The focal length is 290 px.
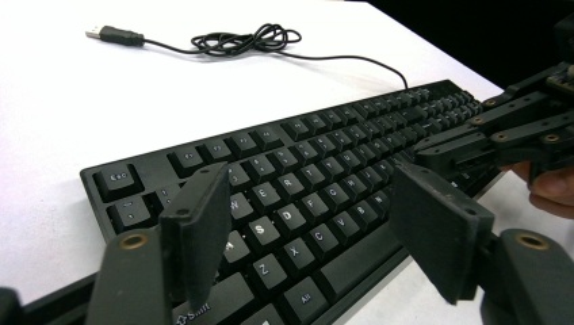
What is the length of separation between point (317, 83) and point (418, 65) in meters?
0.224

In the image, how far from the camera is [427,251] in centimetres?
8.4

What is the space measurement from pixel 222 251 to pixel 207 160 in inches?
3.60

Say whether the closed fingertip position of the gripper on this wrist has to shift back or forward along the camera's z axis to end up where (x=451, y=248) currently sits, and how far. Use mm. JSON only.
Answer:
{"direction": "back", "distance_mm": 40}

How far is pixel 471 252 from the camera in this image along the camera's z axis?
0.069 m

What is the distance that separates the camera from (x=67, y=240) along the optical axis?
0.142 metres

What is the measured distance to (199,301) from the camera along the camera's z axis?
7.6cm

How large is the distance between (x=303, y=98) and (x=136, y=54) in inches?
6.23

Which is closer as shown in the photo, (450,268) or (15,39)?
(450,268)

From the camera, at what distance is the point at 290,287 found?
0.144 m

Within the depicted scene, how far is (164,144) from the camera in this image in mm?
201

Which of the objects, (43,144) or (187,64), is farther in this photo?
(187,64)

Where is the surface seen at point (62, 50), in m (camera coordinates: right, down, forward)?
(-0.181, -0.091, 0.236)

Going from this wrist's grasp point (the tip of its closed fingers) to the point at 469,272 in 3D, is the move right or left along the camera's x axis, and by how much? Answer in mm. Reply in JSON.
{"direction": "right", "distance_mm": 35}

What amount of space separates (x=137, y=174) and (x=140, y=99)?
0.092m

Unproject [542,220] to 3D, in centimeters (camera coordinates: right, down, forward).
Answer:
(24.1, 5.4, 27.6)

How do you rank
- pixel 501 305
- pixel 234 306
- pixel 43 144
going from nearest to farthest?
pixel 501 305 → pixel 234 306 → pixel 43 144

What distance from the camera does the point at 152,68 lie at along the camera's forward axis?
0.835 feet

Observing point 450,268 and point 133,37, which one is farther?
point 133,37

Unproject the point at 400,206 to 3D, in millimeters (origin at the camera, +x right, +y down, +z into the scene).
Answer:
(37, 14, 97)

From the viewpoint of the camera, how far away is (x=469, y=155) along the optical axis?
0.593 feet

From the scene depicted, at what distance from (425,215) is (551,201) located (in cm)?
19.6

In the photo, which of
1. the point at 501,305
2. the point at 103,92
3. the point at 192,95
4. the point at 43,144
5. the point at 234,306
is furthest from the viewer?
the point at 192,95

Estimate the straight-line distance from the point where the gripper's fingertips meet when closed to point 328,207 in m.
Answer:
0.069

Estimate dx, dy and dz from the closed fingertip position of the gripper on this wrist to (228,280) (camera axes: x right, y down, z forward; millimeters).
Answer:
(-36, 46, 19)

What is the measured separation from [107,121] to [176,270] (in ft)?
0.558

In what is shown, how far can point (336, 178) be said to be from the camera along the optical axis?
0.200 meters
